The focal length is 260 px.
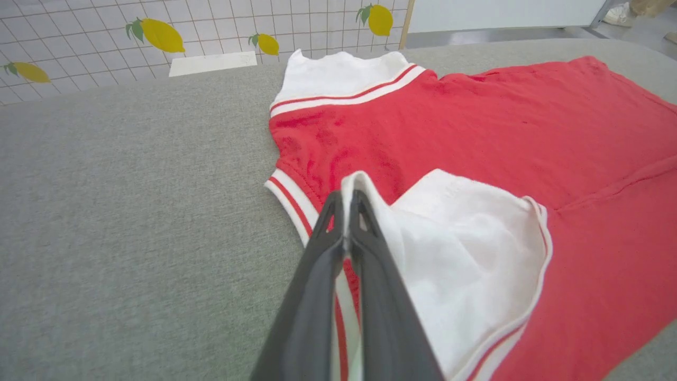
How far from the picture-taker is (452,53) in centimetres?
32.2

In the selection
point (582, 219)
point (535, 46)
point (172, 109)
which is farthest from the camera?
point (535, 46)

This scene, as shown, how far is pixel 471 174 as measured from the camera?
185 millimetres

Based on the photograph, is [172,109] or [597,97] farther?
[597,97]

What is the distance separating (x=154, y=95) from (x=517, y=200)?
311 millimetres

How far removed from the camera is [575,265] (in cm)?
14.8

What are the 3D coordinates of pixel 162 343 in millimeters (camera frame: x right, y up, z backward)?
(-83, -77, -119)

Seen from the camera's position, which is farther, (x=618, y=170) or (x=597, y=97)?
(x=597, y=97)

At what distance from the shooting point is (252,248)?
14.7cm

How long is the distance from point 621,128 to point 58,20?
3.326ft

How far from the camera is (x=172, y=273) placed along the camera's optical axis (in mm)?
137

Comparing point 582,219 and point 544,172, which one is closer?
point 582,219

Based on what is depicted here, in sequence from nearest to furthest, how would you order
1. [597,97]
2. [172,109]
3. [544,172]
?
1. [544,172]
2. [172,109]
3. [597,97]

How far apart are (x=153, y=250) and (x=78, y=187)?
0.084m

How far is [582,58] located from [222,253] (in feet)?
1.577

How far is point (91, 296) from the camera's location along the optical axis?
0.422 ft

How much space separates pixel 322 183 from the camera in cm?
16.8

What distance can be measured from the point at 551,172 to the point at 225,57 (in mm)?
781

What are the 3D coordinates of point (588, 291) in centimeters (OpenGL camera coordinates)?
(14.3, -6.3, -13.9)

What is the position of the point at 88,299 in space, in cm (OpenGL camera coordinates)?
(-13.0, -6.2, -12.8)

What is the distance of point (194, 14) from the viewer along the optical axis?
2.043ft

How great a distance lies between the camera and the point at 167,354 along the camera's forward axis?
0.381ft

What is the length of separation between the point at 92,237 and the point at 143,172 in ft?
0.165
